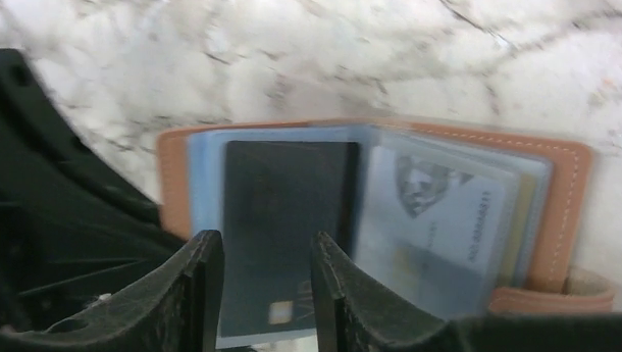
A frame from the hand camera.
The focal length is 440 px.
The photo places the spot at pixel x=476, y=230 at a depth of 5.9 inches.
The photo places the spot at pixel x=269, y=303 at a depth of 7.3 inches.
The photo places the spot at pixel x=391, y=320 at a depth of 2.9 inches.
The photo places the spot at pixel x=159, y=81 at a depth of 10.5 inches.
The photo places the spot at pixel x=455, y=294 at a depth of 6.3 inches.
